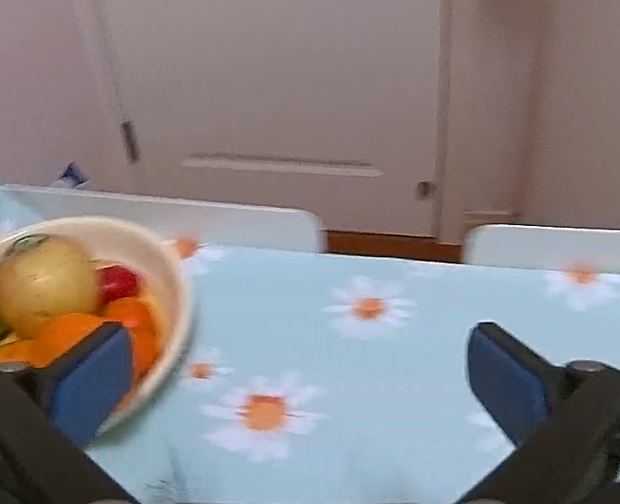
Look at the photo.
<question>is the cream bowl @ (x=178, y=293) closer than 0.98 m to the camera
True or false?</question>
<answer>True.</answer>
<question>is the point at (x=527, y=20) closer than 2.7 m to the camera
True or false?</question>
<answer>True.</answer>
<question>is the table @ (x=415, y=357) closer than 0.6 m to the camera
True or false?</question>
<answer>True.</answer>
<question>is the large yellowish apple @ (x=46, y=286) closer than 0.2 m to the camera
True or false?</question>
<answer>False.</answer>
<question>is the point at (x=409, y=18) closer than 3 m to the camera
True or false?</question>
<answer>True.</answer>
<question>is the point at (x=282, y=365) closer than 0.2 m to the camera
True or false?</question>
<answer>False.</answer>
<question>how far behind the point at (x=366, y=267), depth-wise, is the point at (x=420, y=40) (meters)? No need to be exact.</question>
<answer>Approximately 0.78 m.</answer>
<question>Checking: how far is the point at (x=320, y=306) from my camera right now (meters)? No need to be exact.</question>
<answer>Approximately 0.43 m.</answer>
